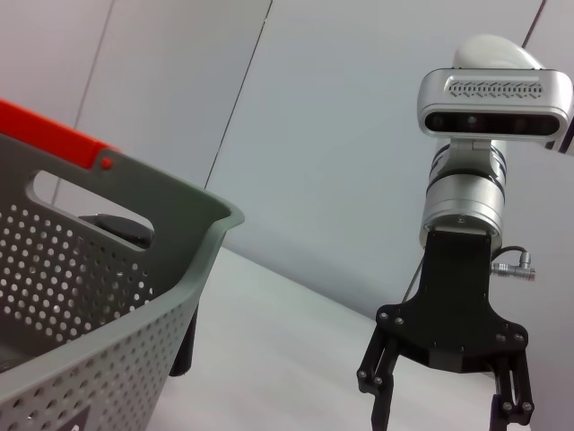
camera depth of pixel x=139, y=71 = 64.4 centimetres
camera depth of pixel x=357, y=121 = 87.8 centimetres
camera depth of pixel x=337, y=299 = 91.6 centimetres
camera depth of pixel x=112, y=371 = 26.0 centimetres
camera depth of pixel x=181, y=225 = 39.6 centimetres
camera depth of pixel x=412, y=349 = 36.2 centimetres
